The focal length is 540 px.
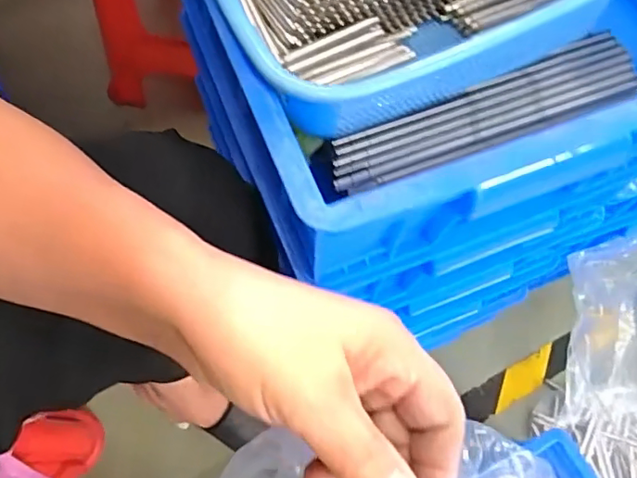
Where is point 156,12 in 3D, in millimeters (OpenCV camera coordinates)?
(-320, -449, 1029)

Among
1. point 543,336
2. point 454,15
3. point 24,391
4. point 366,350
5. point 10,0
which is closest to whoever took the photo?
point 366,350

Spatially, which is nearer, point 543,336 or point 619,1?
point 619,1

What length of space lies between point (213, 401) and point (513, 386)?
0.409 metres

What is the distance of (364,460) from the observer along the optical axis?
20.5 cm

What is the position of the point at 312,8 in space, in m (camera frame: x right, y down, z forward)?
(-0.004, -0.154, 0.347)

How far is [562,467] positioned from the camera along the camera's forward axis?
23.95 inches

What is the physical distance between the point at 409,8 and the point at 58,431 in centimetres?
57.1

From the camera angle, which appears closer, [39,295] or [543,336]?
[39,295]

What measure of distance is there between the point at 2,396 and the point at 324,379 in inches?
10.53

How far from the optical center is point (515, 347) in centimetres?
77.6

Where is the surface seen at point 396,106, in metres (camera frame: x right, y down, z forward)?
(0.051, -0.088, 0.352)

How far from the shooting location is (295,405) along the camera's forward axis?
197 mm

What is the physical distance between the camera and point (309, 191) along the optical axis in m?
0.274

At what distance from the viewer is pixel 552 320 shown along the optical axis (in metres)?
0.778

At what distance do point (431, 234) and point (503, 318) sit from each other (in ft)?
1.546

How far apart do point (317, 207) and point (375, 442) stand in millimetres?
110

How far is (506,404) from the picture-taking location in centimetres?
74.6

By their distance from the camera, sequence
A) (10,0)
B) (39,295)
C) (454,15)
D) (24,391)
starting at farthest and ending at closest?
(10,0) → (454,15) → (24,391) → (39,295)

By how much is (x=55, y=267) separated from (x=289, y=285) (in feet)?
0.344

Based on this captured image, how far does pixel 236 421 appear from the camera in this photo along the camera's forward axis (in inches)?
24.85

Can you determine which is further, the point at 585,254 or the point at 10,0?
the point at 10,0

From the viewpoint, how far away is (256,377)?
19.8 centimetres
